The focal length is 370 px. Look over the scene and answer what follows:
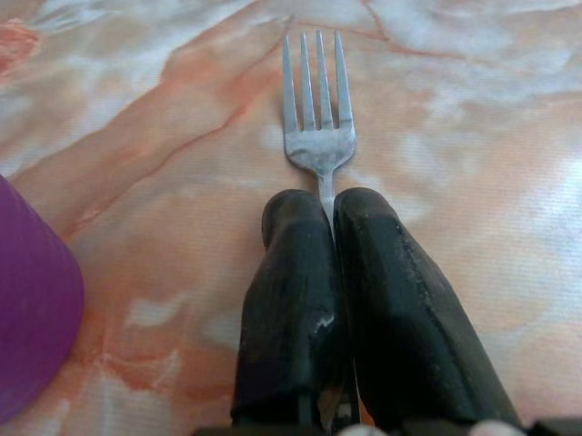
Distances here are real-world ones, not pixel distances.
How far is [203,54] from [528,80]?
0.129 meters

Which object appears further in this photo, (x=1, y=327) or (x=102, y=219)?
(x=102, y=219)

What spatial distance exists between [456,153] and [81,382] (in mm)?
126

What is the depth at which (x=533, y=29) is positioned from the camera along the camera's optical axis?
14.8 centimetres

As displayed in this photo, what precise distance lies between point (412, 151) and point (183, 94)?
0.296 feet

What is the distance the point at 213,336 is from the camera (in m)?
0.094

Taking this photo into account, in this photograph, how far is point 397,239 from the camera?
8.1 centimetres

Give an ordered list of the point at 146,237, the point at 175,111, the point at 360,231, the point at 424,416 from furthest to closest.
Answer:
the point at 175,111
the point at 146,237
the point at 360,231
the point at 424,416

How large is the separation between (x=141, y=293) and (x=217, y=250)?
0.024 metres

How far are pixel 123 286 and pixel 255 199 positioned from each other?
0.045 meters

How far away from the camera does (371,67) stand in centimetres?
14.2

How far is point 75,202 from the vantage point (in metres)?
0.120

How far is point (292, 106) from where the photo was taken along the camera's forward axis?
0.132 m

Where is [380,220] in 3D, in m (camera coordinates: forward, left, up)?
(0.089, -0.022, -0.001)

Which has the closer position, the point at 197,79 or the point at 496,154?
the point at 496,154

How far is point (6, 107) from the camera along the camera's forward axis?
0.490 feet

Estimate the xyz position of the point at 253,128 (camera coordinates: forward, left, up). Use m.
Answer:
(0.130, 0.013, 0.031)

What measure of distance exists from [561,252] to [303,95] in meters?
0.095

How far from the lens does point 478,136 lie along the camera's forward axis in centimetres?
12.0

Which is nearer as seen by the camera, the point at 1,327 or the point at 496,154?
the point at 1,327

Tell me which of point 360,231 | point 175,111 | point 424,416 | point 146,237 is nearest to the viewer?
point 424,416

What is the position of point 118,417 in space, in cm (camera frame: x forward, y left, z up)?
(8.7, 4.1, -4.9)

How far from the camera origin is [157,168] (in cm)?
12.5
